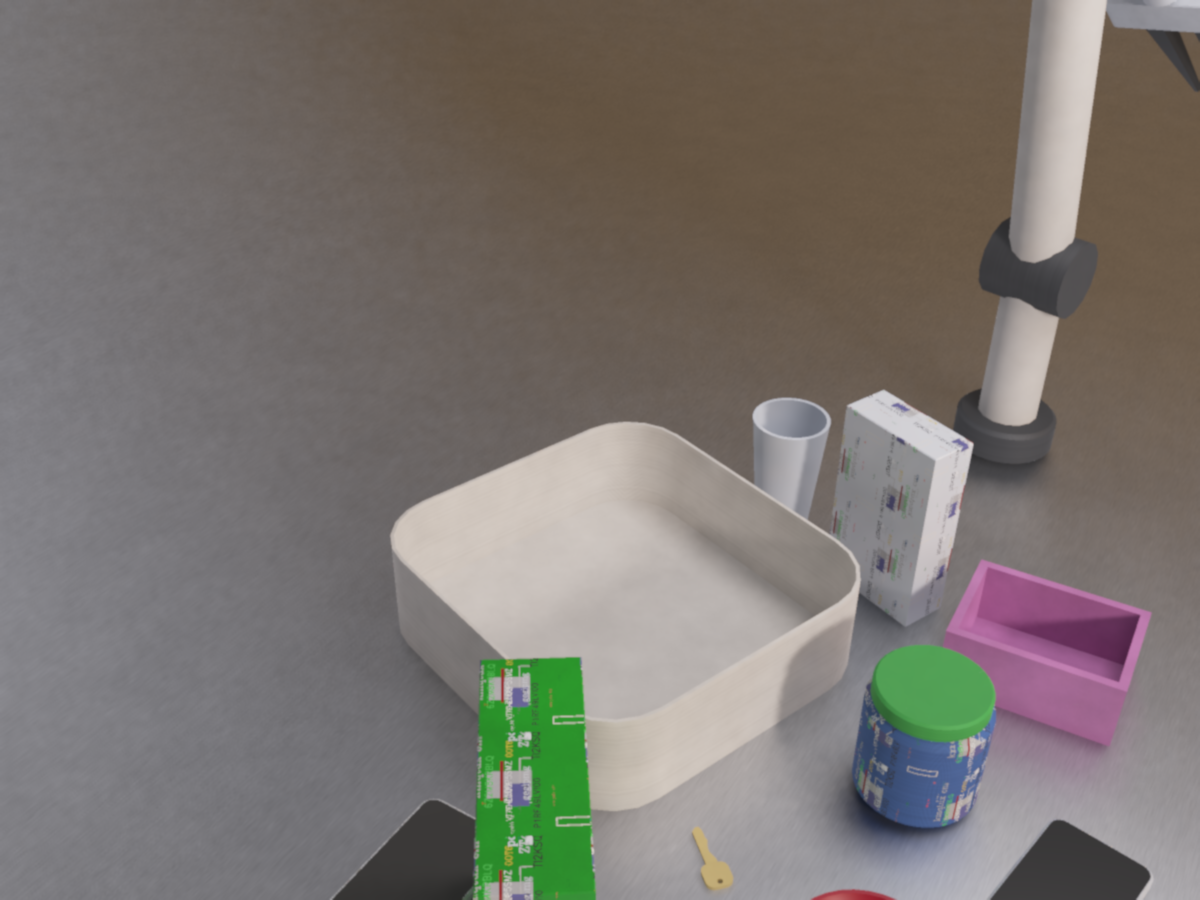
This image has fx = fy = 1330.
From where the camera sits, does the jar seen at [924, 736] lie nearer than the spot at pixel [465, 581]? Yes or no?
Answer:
yes
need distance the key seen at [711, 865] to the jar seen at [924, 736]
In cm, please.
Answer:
17 cm
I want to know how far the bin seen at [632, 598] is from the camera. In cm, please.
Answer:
113 cm
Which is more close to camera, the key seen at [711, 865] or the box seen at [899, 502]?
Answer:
the key
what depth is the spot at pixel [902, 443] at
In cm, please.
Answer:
104 cm
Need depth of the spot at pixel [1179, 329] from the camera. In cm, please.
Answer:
153 cm
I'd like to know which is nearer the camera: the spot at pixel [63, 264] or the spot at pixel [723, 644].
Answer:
the spot at pixel [723, 644]
